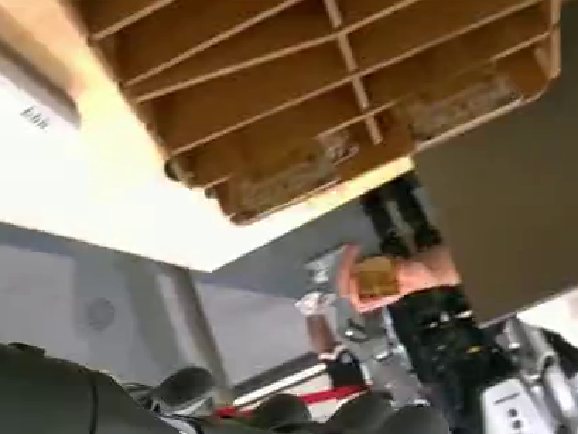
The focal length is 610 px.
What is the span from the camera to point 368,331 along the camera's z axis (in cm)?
227.4

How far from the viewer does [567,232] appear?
16.94 inches

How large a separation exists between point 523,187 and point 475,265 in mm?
70

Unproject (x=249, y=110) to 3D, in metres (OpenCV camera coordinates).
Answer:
(-0.020, -0.053, 0.315)

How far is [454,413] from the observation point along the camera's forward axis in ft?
7.097

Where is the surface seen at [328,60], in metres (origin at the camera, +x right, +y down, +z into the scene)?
(0.020, -0.079, 0.316)

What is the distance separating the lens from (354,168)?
345 mm

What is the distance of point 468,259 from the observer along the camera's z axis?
0.458 metres

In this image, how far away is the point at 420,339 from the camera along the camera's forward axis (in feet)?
7.430

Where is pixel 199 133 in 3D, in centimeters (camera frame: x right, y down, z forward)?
(-4.6, -4.2, 31.8)

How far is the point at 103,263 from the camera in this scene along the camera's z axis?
1.708 metres

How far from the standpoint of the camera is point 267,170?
1.117ft

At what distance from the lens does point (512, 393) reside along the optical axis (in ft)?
6.905
